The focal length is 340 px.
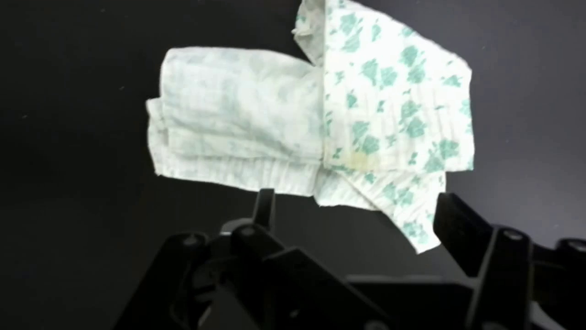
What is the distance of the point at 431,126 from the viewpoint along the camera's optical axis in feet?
0.829

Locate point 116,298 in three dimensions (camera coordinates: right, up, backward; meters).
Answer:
(-0.193, -0.142, -0.363)

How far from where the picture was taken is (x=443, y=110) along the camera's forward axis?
0.252 metres

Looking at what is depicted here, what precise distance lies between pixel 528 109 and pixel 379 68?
0.448ft

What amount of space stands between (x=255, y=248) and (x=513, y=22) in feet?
0.868

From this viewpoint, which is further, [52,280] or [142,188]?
[52,280]

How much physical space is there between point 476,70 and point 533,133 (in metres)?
0.079

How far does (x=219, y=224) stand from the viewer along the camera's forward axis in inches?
12.69

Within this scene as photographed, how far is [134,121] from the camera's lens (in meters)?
0.282

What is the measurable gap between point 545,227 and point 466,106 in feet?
0.549

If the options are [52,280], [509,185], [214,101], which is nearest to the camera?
[214,101]

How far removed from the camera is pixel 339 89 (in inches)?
9.66

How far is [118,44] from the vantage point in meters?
0.257

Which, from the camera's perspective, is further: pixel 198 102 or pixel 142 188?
pixel 142 188

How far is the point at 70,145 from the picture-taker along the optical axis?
0.955 ft

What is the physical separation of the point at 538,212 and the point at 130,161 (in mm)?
379

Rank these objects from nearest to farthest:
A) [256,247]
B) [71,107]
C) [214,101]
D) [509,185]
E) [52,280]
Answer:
[256,247] → [214,101] → [71,107] → [509,185] → [52,280]

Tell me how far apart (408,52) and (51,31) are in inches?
10.51

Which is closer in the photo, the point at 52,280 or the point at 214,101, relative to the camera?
the point at 214,101

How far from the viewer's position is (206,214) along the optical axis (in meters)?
0.318

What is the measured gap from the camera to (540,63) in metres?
0.263

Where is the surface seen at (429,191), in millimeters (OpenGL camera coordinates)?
(115, -21, -287)

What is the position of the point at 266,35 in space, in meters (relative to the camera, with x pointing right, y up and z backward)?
(-0.022, 0.099, -0.254)
